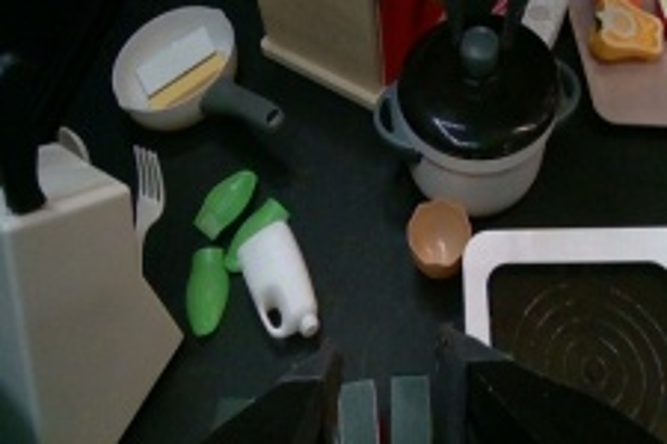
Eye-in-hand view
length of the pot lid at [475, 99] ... 10.1 centimetres
